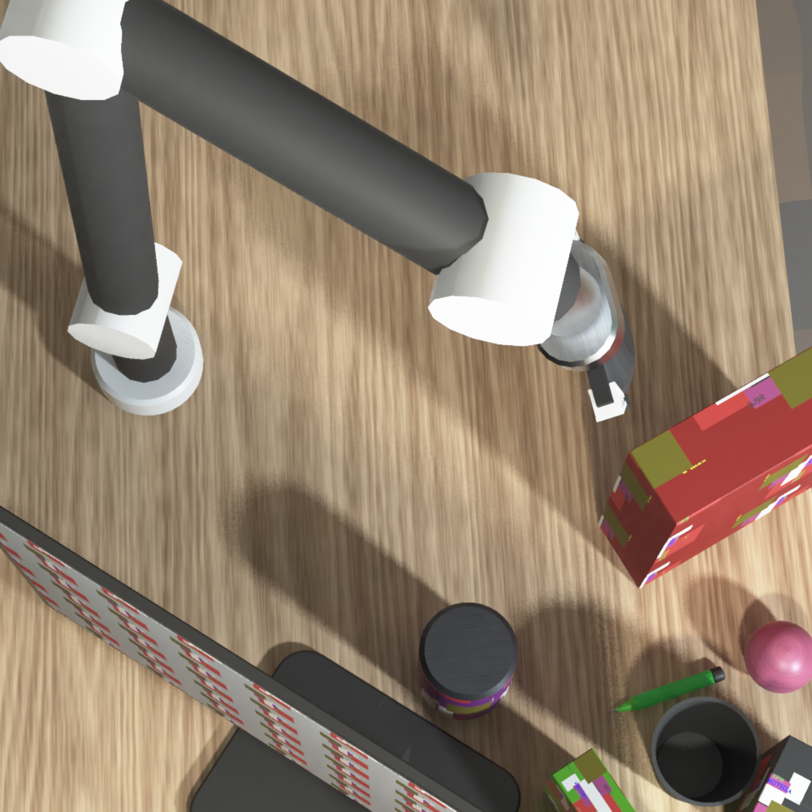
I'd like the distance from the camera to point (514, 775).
1.60 m
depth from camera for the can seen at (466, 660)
1.51 m
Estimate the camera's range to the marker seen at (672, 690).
1.60 m
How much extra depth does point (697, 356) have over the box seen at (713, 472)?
0.26 m
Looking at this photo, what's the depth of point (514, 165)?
1.75 m
